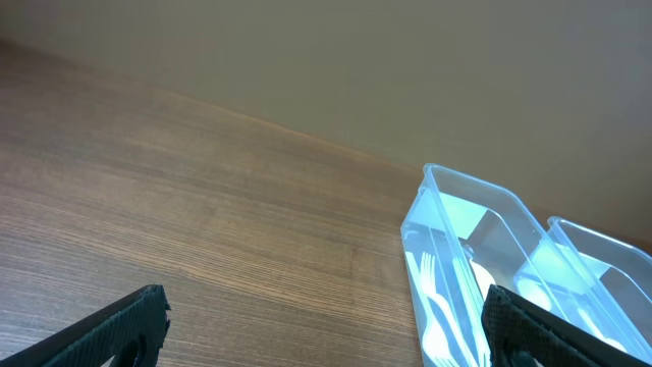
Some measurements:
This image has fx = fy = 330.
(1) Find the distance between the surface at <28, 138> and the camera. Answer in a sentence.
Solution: The picture puts the surface at <28, 138> at a depth of 36.9 cm.
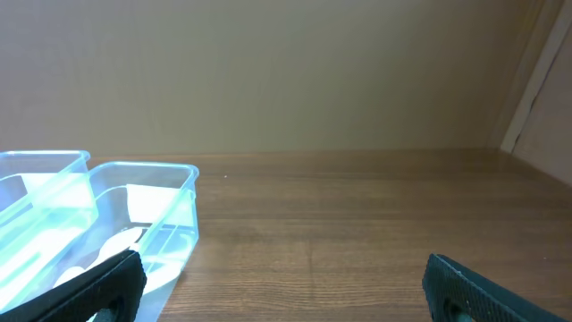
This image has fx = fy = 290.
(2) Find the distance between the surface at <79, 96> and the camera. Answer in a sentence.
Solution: The picture puts the surface at <79, 96> at a depth of 56.8 cm.
